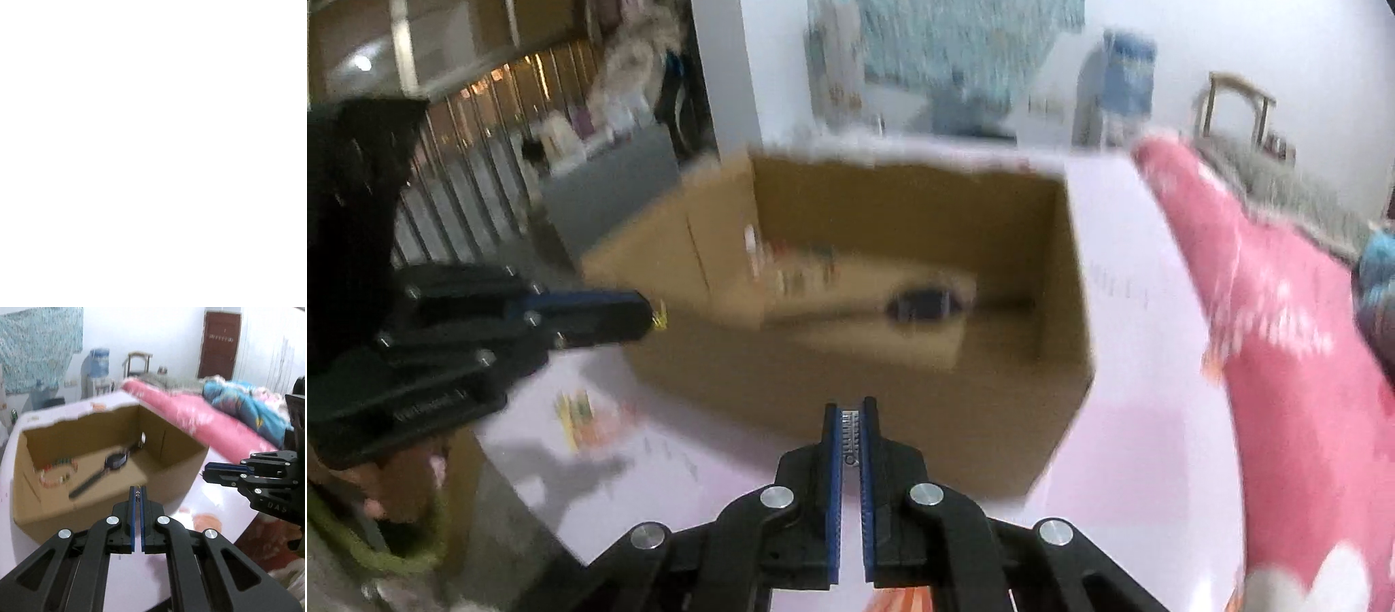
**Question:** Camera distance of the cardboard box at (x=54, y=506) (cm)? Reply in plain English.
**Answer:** The camera sees the cardboard box at (x=54, y=506) at a depth of 22.9 cm.

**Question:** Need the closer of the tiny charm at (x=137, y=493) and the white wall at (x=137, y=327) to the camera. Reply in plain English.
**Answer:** Of the tiny charm at (x=137, y=493) and the white wall at (x=137, y=327), the shallower in depth is the tiny charm.

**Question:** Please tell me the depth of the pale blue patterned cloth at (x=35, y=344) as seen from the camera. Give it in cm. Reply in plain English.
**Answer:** Seen from the camera, the pale blue patterned cloth at (x=35, y=344) lies at a depth of 96.2 cm.

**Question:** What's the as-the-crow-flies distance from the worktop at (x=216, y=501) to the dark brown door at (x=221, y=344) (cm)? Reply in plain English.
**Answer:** The distance from the worktop at (x=216, y=501) to the dark brown door at (x=221, y=344) is 307.2 cm.

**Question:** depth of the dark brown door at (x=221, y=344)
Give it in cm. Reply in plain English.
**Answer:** The estimated depth of the dark brown door at (x=221, y=344) from the camera is 205.4 cm.

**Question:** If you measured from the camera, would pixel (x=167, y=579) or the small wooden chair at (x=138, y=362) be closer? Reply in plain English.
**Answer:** Of pixel (x=167, y=579) and the small wooden chair at (x=138, y=362), the lower depth value goes to pixel (x=167, y=579).

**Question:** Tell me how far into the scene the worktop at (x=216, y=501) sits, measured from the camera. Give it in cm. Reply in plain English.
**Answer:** Looking through the camera, the worktop at (x=216, y=501) is about 29.7 cm away.

